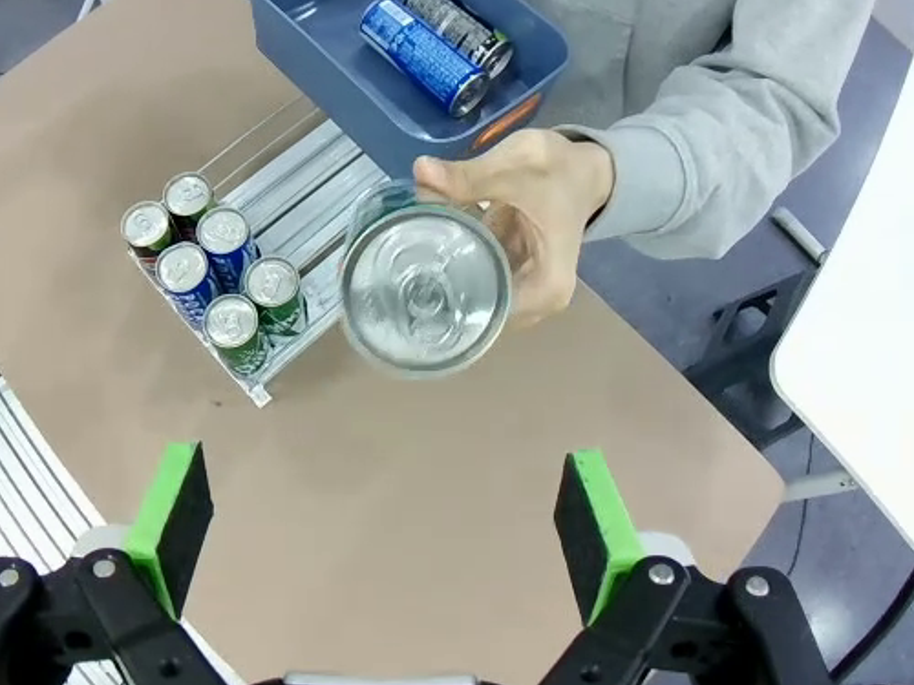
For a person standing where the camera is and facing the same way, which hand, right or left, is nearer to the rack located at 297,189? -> Left.
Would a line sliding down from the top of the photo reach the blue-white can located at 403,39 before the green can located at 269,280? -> Yes.
